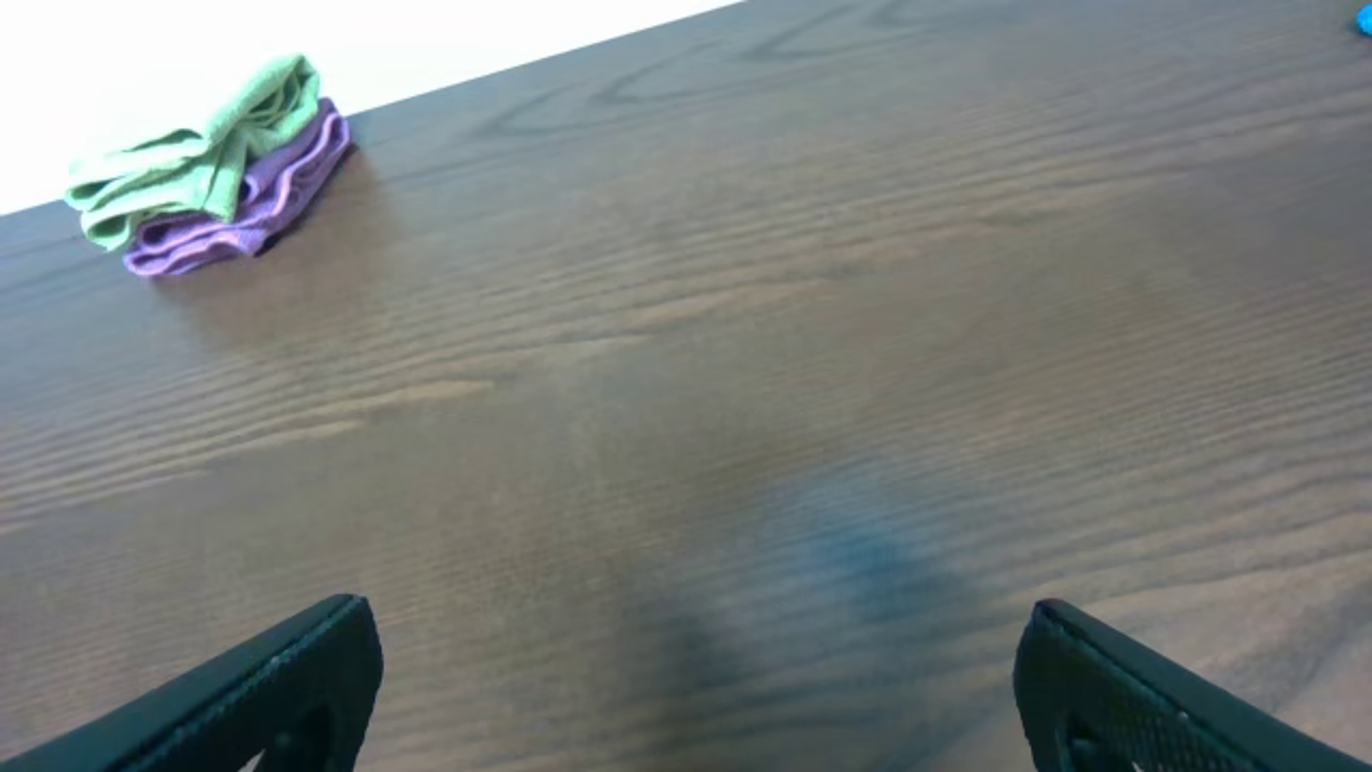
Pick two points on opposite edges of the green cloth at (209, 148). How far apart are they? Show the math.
Actual size: about 17.4 cm
Opposite edges: (90, 237), (314, 71)
Apparent size = sqrt((314 - 90)^2 + (237 - 71)^2) = 279 px
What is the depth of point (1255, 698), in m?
0.183
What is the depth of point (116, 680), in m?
0.249
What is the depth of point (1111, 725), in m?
0.075
